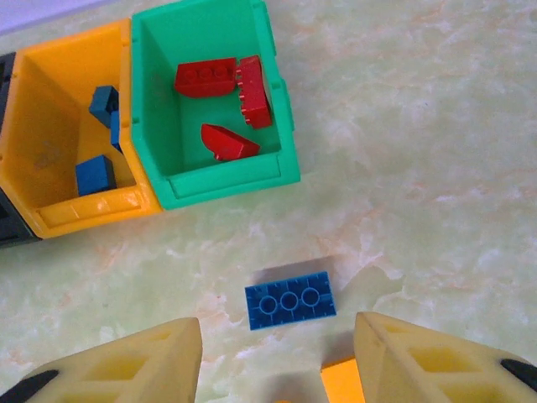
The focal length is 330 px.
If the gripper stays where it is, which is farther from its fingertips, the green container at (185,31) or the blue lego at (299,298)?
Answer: The green container.
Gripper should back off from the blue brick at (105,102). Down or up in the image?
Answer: Down.
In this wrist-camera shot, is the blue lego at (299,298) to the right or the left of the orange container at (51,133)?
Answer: Right.
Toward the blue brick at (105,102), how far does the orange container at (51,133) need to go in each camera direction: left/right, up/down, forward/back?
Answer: 5.0 cm right, 3.3 cm up, 0.8 cm forward.
